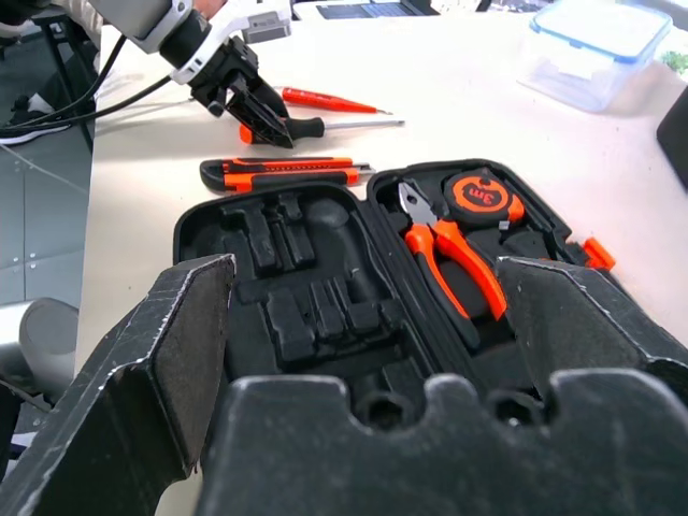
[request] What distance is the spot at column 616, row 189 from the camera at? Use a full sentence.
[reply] The range from the camera to the spot at column 616, row 189 is 40.1 cm.
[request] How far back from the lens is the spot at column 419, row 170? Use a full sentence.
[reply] Seen from the camera, the spot at column 419, row 170 lies at a depth of 36.0 cm.
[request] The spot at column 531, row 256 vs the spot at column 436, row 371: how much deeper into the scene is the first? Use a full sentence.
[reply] The extra depth of the spot at column 531, row 256 over the spot at column 436, row 371 is 6.0 cm.
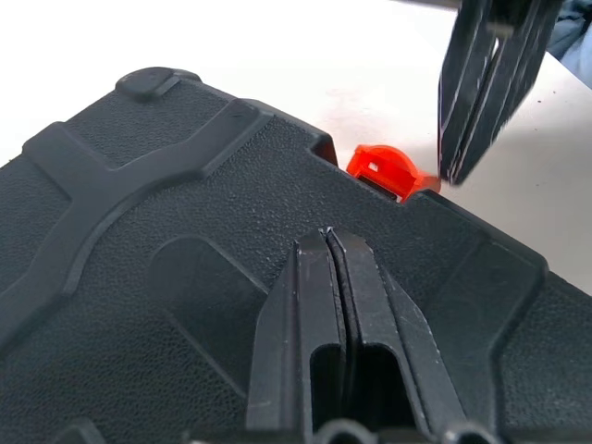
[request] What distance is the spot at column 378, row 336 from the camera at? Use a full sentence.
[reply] The range from the camera to the spot at column 378, row 336 is 5.9 cm.
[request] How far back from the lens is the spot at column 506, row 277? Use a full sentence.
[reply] Seen from the camera, the spot at column 506, row 277 lies at a depth of 9.1 cm.
